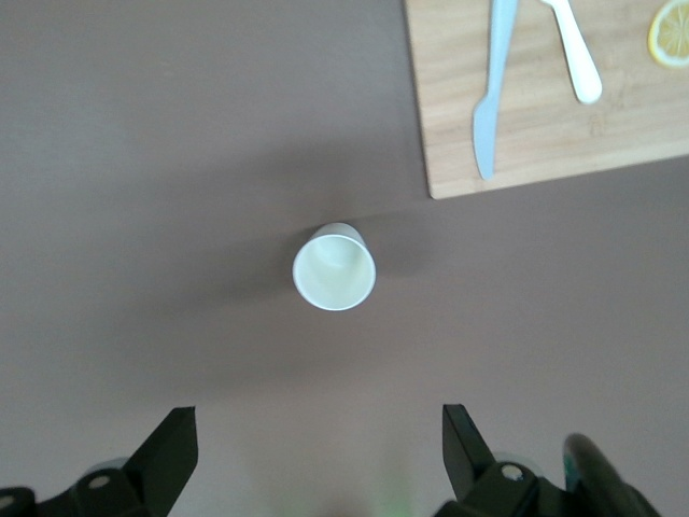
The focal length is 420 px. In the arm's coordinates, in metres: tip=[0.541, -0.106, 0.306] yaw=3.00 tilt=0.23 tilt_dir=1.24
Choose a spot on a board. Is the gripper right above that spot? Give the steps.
Board: at (550, 93)
Where the gripper would land: (344, 234)
Gap right in the image ≈ 0.197 m
Gap up in the image ≈ 0.127 m
Image right, in the arm's axes = (cos(yaw), sin(yaw)) = (cos(3.00), sin(3.00)) = (-0.990, 0.141)
Image up, in the arm's axes = (-sin(yaw), cos(yaw)) = (-0.141, -0.990)
Move = gap right × image right + gap up × image up = 0.197 × (-0.990, 0.141) + 0.127 × (-0.141, -0.990) = (-0.213, -0.098) m
New position = tip + move = (0.541, -0.106) + (-0.213, -0.098) = (0.328, -0.204) m
Length of the move = √((-0.213)² + (-0.098)²) = 0.234 m
Lined up (within 0.02 m)? 0.234 ≥ 0.02, so no
